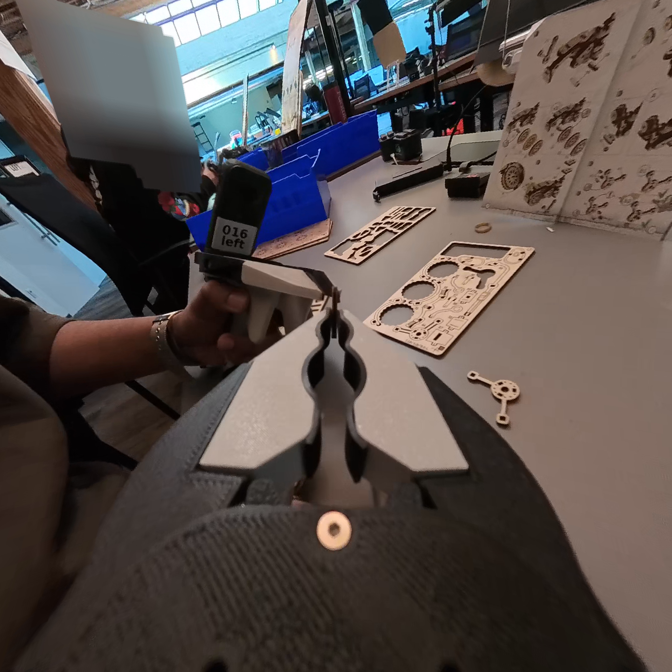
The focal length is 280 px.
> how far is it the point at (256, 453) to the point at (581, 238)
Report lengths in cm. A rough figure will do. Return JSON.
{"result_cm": 35}
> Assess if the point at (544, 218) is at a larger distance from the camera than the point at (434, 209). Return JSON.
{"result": false}
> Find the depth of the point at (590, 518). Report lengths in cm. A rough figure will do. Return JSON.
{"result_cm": 13}
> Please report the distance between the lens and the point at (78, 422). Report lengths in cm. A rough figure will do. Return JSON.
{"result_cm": 34}
